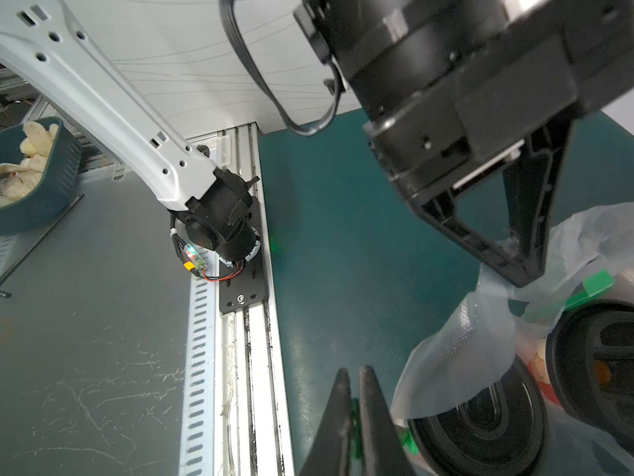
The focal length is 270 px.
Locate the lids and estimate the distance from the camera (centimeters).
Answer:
[629,370], 15.2 centimeters

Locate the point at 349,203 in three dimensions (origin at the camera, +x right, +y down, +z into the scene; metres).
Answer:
(0.063, -0.060, 0.492)

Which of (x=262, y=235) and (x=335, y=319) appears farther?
(x=262, y=235)

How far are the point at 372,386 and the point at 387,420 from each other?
0.011m

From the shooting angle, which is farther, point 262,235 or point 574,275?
point 262,235

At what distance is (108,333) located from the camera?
44.4 cm

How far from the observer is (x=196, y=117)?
2.045ft

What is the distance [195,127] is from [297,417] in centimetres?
59.5

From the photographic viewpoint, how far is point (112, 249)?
0.531 m

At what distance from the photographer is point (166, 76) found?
555 millimetres

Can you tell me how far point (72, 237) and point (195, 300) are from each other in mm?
310

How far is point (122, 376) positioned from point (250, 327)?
17.9cm

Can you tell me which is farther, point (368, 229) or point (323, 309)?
point (368, 229)

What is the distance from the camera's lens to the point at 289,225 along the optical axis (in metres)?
0.490

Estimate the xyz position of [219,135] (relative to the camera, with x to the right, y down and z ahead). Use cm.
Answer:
(-22.3, -22.4, 65.3)

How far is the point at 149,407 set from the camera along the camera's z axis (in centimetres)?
37.7

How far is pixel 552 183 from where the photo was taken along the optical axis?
10.1 centimetres

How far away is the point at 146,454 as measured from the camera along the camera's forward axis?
0.350m
